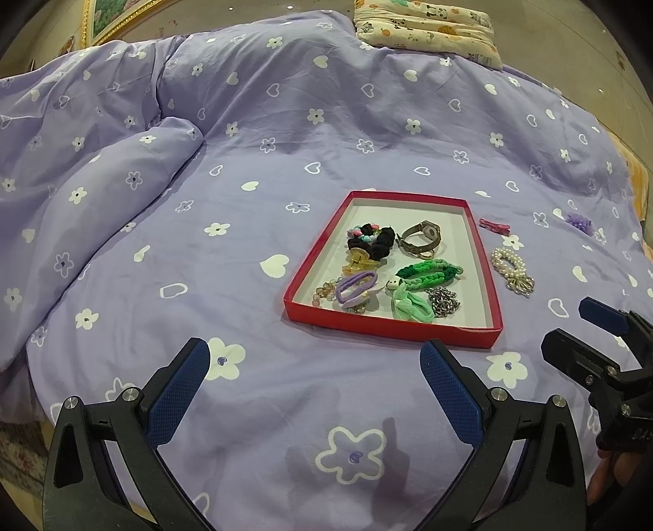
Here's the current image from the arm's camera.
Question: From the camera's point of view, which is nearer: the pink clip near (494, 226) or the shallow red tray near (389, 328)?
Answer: The shallow red tray.

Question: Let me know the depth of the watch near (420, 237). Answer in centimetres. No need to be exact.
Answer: Roughly 35 centimetres.

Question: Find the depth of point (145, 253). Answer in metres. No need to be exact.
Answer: Roughly 0.35 metres.

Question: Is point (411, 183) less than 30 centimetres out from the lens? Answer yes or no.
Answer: No.

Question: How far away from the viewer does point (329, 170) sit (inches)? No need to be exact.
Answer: Roughly 20 inches.

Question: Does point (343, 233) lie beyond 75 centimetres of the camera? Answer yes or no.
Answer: No.

